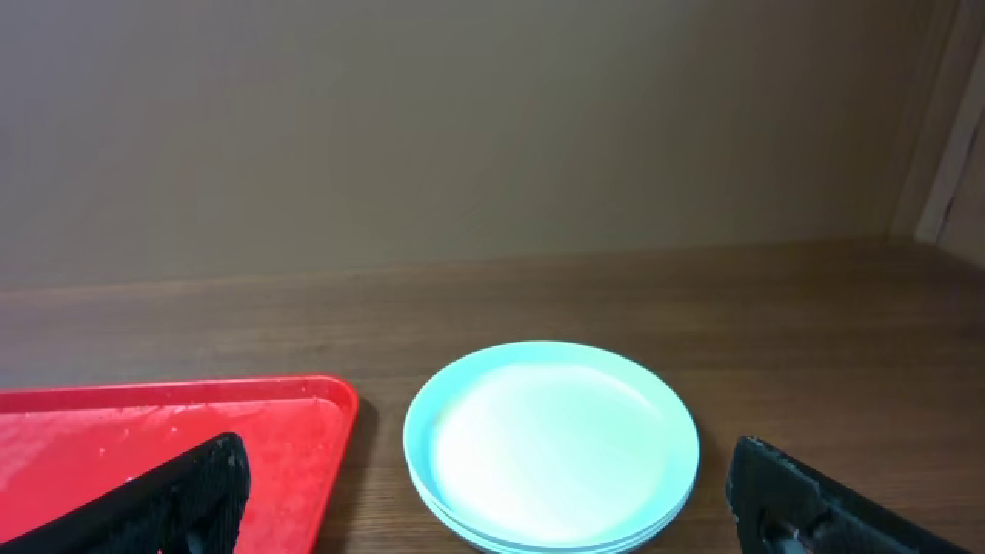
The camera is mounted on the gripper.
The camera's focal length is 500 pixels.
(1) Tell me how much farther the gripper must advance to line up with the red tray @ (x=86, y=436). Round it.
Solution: About 8 inches.
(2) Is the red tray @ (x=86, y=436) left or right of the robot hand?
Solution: Left.
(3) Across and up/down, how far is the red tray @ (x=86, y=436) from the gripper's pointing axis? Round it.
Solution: Left 12 inches, down 8 inches.
